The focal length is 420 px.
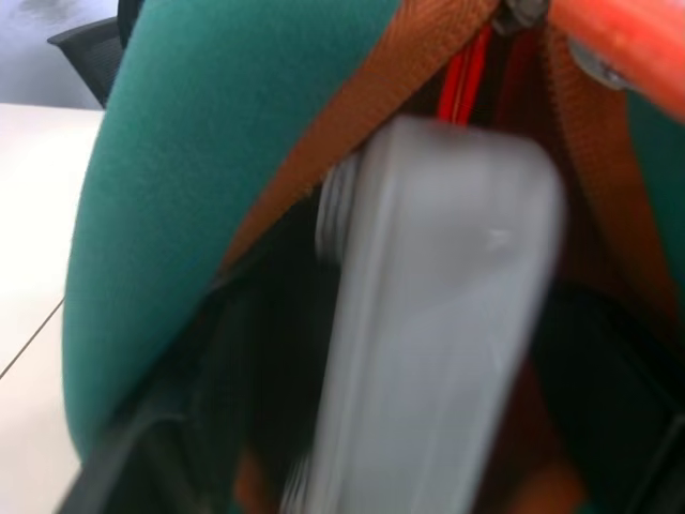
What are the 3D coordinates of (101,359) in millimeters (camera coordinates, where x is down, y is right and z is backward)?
(15, -35, -60)

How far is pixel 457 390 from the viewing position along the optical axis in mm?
63

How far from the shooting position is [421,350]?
62 mm

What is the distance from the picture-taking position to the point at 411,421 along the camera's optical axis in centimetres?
6.5

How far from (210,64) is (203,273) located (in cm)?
2.8

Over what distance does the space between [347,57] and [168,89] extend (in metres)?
0.023

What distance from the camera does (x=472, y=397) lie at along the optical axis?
0.064 m

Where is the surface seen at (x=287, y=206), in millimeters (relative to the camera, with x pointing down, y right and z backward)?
(-8, -8, -63)

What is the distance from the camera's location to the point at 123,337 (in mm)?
60

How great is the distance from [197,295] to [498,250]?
0.044m

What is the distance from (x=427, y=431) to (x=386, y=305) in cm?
2.2

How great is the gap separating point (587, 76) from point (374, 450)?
0.215 feet

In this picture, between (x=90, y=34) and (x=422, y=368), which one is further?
(x=90, y=34)

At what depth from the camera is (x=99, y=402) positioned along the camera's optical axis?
0.062 metres

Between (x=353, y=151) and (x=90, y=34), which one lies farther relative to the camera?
(x=90, y=34)

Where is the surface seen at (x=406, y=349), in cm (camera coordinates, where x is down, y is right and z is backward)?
(1.3, 0.9, -6.2)

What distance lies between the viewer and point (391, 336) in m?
0.061

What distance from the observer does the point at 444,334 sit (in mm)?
62

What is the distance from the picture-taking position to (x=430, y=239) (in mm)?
60

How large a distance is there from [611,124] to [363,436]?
6.2cm

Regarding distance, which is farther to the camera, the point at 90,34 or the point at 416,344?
the point at 90,34
